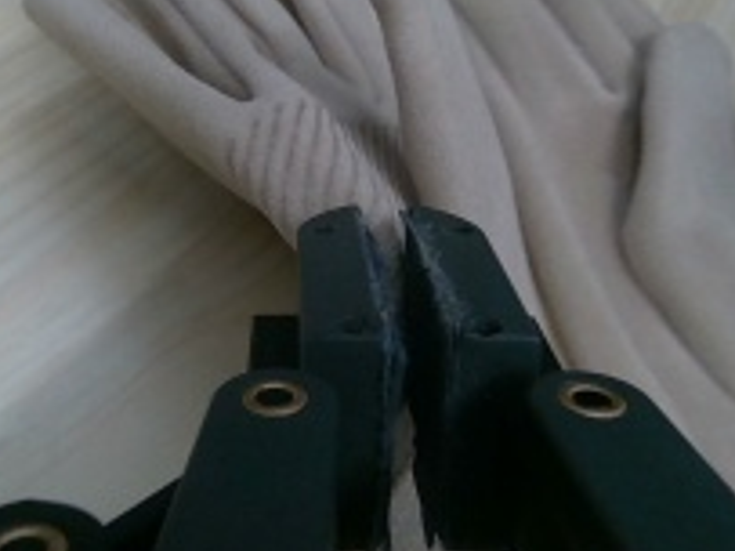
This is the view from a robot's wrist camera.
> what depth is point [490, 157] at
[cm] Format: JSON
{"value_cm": 17.9}
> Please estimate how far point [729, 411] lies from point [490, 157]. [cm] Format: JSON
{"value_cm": 7.6}
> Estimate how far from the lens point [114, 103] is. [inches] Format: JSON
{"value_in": 6.9}
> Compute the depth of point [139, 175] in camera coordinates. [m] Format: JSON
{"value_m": 0.167}
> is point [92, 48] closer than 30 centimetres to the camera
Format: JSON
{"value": true}
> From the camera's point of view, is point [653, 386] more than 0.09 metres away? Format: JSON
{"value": true}
